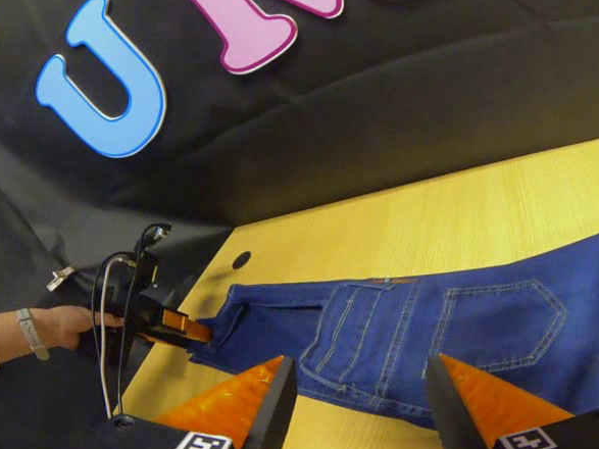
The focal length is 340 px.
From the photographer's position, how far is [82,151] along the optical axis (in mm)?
623

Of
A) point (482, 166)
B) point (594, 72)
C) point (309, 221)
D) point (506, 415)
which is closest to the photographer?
point (506, 415)

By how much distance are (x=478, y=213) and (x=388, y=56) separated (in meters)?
0.264

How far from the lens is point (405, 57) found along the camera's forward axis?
1.090ft

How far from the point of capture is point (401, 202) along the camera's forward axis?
1.635ft

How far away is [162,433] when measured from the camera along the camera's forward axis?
0.073 m

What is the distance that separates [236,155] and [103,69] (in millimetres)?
322

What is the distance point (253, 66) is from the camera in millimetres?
398

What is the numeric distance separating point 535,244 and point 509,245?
0.033 meters

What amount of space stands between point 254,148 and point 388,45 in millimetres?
288

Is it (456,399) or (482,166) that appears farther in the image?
(482,166)

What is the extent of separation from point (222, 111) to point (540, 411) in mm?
529

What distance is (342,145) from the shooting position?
1.571ft

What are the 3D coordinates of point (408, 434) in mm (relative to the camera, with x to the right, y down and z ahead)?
(93, 227, 236)

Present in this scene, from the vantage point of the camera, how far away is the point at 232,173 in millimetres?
595

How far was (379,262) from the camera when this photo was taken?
44.9 cm

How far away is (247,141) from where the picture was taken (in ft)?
1.707

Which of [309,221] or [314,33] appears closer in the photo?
[314,33]

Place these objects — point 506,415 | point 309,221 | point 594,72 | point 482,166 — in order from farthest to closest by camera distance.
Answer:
point 309,221
point 482,166
point 594,72
point 506,415

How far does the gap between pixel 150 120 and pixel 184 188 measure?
0.612 ft

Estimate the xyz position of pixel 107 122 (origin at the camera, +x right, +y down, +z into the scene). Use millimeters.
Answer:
(-390, -221, 540)

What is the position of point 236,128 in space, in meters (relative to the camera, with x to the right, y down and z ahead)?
(-0.106, -0.174, 0.500)
